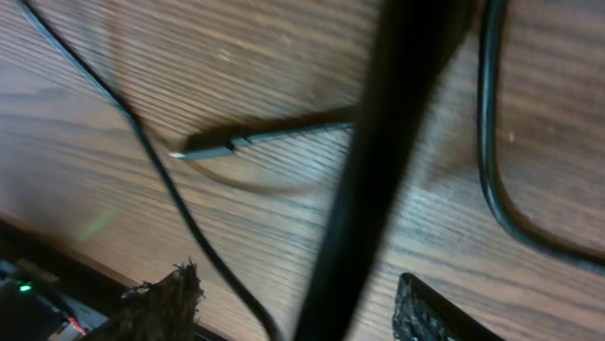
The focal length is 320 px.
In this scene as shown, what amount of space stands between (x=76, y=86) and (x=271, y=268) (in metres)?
0.133

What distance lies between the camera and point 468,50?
3.18 inches

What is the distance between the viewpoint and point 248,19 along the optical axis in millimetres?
98

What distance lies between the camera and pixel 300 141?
117mm

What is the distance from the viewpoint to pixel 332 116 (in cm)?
10.6

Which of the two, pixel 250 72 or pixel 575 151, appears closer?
pixel 575 151

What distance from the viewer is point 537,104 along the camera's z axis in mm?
82

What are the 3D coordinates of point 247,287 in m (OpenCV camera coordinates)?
(-0.035, 0.073, 0.199)

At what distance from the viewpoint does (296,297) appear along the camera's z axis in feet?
0.600

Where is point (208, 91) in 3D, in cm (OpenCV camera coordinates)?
(-3.6, -3.0, 12.0)

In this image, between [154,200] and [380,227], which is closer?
[380,227]

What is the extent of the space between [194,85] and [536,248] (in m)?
0.134

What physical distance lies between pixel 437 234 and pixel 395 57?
68mm

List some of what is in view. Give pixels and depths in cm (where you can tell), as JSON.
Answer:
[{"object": "thin cable strand", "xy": [157, 164]}, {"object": "small plug", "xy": [214, 144], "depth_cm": 13.5}, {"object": "blurred thicker strand", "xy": [370, 192]}]

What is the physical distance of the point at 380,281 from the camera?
0.147 m

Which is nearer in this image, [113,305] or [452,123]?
[452,123]

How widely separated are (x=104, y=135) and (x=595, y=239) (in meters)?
0.207

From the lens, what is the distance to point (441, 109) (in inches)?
3.61
